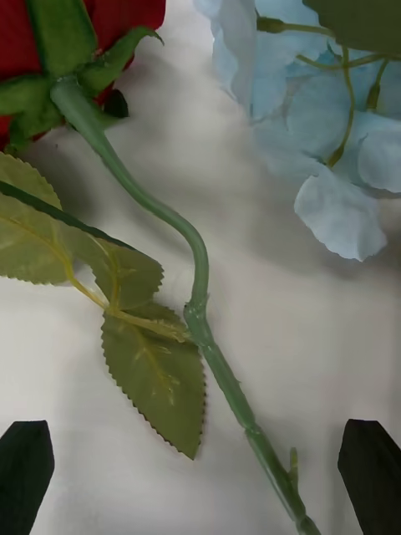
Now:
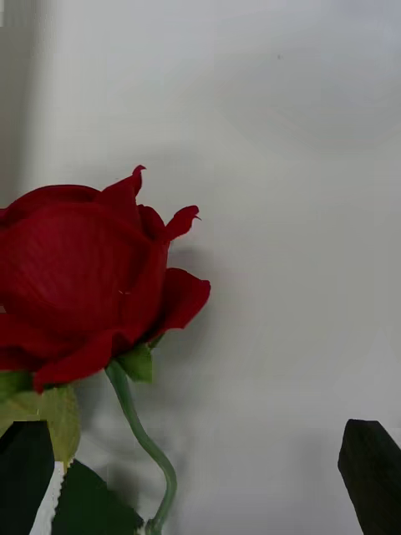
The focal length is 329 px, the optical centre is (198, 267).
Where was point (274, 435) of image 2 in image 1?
out of view
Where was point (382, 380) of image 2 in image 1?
out of view
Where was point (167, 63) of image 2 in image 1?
out of view
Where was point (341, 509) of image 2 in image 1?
out of view
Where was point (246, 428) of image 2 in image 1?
out of view
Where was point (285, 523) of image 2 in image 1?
out of view
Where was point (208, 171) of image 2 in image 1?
out of view
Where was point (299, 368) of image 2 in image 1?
out of view
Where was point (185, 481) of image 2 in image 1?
out of view
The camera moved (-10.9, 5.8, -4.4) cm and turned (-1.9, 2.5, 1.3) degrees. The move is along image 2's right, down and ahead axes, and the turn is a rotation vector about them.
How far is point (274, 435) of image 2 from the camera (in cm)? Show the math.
Match in image 1: out of view, so can't triangulate
Depth ≈ 15.8 cm
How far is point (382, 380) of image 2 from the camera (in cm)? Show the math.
Match in image 1: out of view, so can't triangulate
Depth ≈ 16.2 cm
